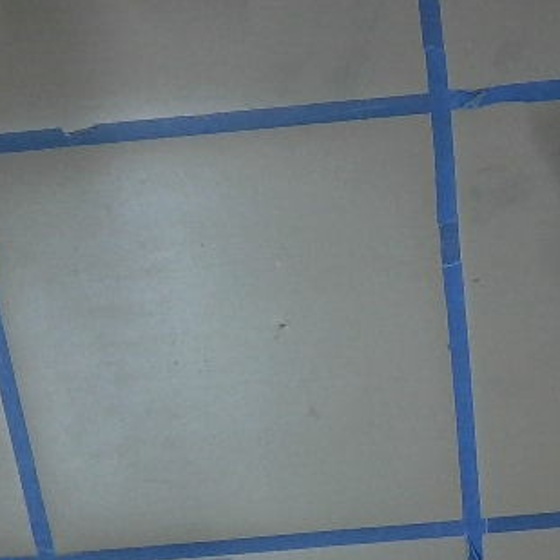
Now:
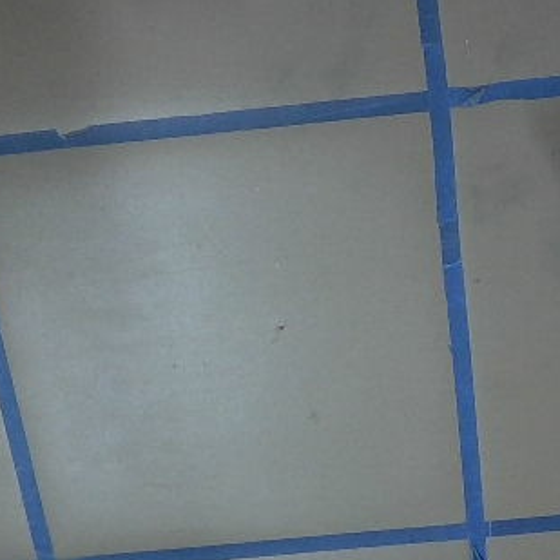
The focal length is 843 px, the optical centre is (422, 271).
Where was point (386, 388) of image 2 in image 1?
[386, 386]
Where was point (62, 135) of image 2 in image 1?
[67, 133]
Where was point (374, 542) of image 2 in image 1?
[372, 539]
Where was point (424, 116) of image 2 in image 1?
[426, 118]
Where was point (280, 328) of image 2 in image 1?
[281, 326]
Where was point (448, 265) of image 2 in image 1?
[448, 265]
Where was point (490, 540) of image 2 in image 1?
[487, 537]
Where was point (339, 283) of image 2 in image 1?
[340, 282]
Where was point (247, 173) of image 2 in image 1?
[250, 172]
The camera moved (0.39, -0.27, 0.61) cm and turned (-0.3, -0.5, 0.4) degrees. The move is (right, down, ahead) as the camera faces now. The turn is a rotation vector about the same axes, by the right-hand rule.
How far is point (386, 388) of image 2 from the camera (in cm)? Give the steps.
Same point in image 1: (386, 386)
Lens distortion: small
Corrected for the turn = (386, 386) rotated by (0.3, 0.5, -0.4) degrees = (394, 382)
Parallax in x = 394 − 386 = 8 px, too small to triangulate
Estimated depth ≈ 45.3 cm
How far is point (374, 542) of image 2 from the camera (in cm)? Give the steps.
Same point in image 1: (372, 539)
Lens distortion: small
Corrected for the turn = (372, 539) rotated by (0.3, 0.5, -0.4) degrees = (381, 534)
Parallax in y = 534 − 542 = -8 px, too small to triangulate
Estimated depth ≈ 47.6 cm
